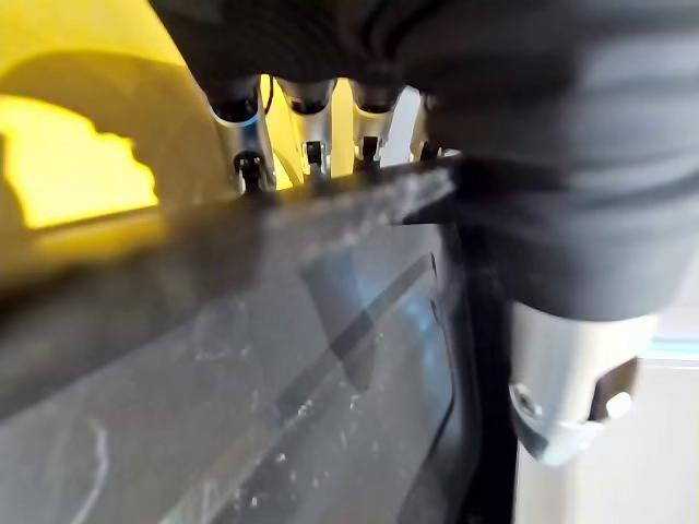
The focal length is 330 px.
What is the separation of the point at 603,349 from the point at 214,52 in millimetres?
96

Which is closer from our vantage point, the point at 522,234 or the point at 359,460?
the point at 522,234

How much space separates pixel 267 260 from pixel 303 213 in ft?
0.041

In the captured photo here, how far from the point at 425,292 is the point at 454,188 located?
0.054 meters

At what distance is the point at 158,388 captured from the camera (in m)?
0.055

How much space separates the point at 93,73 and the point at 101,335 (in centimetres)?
10.0

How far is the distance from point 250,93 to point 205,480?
89mm

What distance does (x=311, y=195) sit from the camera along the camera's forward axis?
2.84 inches

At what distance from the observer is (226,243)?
67 mm

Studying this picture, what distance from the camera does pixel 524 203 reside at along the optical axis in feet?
0.206

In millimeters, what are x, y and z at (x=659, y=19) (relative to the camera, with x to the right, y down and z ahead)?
(40, -33, 43)

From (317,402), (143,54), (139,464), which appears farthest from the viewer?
(143,54)

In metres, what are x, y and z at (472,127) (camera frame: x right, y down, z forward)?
(0.021, -0.027, 0.061)

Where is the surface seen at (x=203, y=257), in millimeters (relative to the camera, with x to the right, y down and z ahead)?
(-31, -3, 65)

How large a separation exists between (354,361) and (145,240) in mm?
61

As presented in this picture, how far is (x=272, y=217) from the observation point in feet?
0.221

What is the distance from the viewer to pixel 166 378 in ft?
0.183

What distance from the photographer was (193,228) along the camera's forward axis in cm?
6.6

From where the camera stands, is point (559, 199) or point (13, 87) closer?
point (559, 199)

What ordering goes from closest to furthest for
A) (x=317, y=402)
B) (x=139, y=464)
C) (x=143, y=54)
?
(x=139, y=464) < (x=317, y=402) < (x=143, y=54)

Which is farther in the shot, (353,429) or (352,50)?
(353,429)

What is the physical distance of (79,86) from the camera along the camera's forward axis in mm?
104

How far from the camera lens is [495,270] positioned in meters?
0.072
